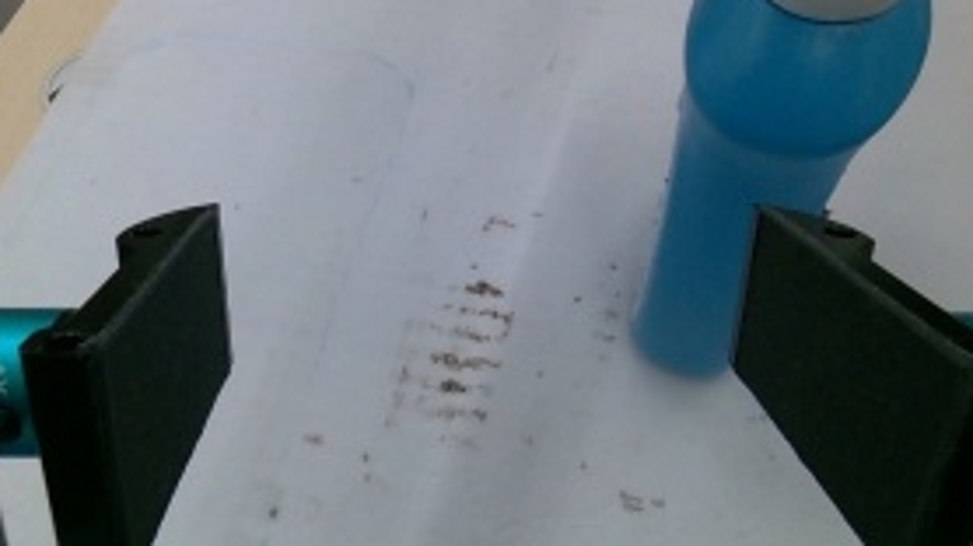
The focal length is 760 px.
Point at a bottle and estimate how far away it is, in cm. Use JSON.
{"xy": [810, 15], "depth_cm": 16.3}
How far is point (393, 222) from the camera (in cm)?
35.5
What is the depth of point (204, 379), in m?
0.096
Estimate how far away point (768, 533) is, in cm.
27.0
